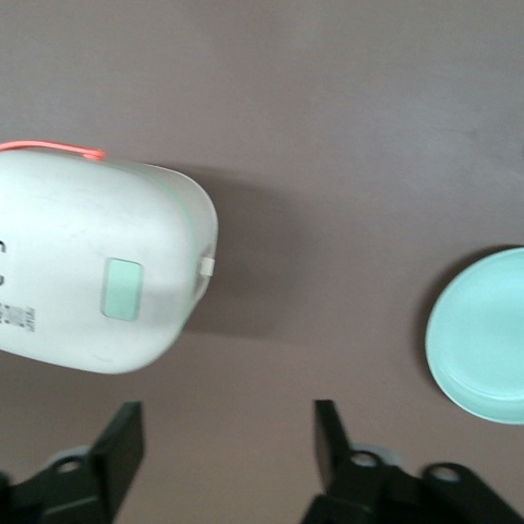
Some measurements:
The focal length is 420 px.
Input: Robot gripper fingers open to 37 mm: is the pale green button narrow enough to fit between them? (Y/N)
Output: Y
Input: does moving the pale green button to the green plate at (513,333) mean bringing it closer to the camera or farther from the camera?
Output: farther
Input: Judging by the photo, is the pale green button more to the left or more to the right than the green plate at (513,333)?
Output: left
